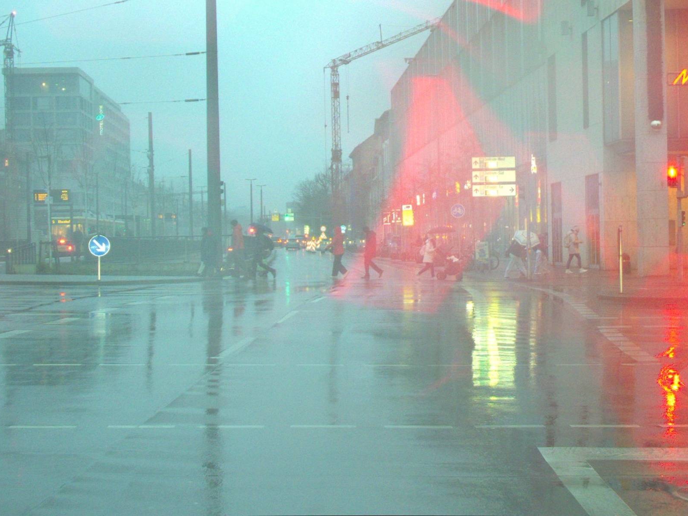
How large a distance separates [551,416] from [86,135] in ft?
82.5

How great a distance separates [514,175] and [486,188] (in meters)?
1.27

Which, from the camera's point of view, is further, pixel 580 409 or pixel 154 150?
pixel 580 409

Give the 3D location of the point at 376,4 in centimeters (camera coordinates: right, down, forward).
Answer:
(130, -1010, 5918)

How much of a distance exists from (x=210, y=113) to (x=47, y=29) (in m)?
5.14

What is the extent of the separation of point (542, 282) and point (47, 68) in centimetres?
2496

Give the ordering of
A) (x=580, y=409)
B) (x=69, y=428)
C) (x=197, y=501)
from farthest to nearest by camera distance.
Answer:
(x=580, y=409)
(x=69, y=428)
(x=197, y=501)

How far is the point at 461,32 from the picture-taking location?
59.2 metres

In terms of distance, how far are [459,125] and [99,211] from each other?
21200mm

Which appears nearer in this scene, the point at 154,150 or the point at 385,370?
the point at 154,150

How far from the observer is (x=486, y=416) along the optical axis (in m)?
59.5

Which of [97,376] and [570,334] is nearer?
[97,376]

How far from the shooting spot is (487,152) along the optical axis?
64869 millimetres

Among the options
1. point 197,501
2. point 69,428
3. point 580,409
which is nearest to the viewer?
point 197,501

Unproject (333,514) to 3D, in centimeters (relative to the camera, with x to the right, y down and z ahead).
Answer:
(-6, 135, 783)

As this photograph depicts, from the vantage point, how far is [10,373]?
1653 inches

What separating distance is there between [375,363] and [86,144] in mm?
21115

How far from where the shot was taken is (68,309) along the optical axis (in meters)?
42.4

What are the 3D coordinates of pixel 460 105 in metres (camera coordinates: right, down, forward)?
(4.72, -6.13, 59.58)

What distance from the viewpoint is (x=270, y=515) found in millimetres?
7972

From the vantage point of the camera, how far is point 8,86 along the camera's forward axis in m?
41.7

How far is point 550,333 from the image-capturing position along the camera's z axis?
59524mm

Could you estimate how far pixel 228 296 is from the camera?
158 ft
